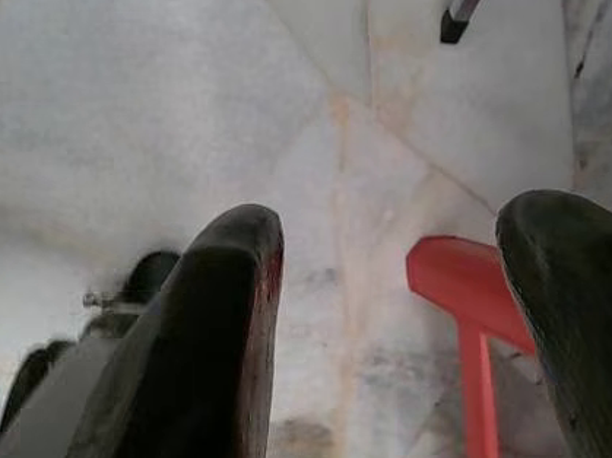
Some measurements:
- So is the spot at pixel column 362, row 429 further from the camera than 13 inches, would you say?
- yes
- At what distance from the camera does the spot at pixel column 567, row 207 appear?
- The spot at pixel column 567, row 207 sits about 3.5 inches away.
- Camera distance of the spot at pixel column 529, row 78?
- The camera is 27.3 inches from the spot at pixel column 529, row 78.
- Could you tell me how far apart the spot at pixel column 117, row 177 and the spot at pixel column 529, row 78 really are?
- roughly 19.1 inches
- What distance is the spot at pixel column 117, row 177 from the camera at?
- 23.7 inches from the camera.
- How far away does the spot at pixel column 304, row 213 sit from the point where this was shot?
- That's 25.5 inches.
